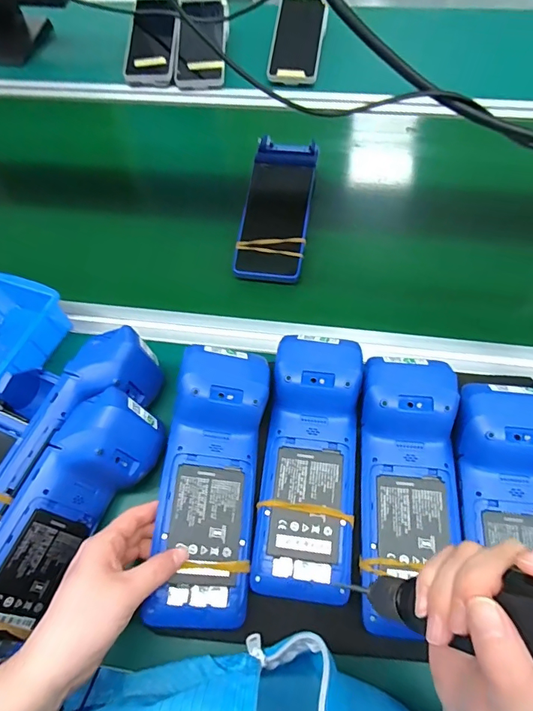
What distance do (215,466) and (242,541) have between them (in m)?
0.065

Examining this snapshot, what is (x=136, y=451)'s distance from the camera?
377mm

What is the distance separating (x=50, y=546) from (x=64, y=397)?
0.119 metres

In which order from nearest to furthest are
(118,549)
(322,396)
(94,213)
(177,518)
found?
(118,549)
(177,518)
(322,396)
(94,213)

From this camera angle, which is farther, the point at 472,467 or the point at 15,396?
the point at 15,396

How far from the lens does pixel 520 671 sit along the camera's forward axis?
0.170 m

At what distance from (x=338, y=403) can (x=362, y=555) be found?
12.7 cm

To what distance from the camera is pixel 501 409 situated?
36.7 cm

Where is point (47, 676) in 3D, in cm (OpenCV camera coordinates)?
(-13.1, 19.2, 26.0)

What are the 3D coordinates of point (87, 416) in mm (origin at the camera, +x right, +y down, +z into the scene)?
(-151, 52, 365)

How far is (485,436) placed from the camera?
0.360m

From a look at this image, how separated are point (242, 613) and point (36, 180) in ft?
3.833

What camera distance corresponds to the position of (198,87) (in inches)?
28.23

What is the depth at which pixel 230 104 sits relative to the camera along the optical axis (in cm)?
70.9

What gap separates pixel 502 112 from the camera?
698 mm

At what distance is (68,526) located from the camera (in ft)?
1.188

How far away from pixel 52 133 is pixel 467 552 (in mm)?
1190

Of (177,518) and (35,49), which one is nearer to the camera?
(177,518)

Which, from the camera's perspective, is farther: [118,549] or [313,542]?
[313,542]

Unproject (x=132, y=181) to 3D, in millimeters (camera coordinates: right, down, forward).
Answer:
(-384, -497, 1237)

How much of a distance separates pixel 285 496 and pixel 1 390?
28.7cm

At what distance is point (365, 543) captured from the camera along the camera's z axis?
1.172 ft

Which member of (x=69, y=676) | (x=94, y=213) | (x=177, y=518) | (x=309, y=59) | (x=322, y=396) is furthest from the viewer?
(x=94, y=213)
